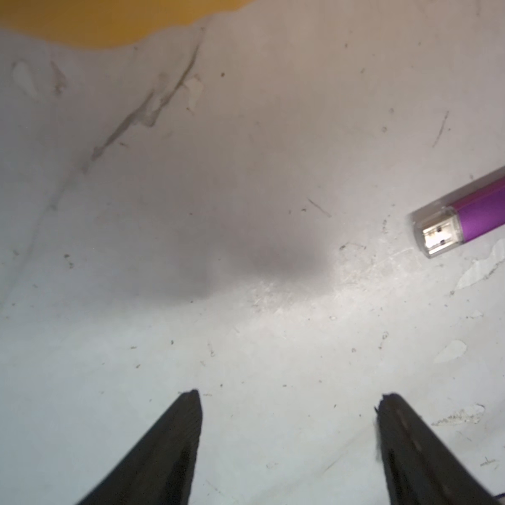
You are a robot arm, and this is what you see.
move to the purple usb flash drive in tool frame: Right 7.9 cm, up 5.2 cm, forward 4.8 cm
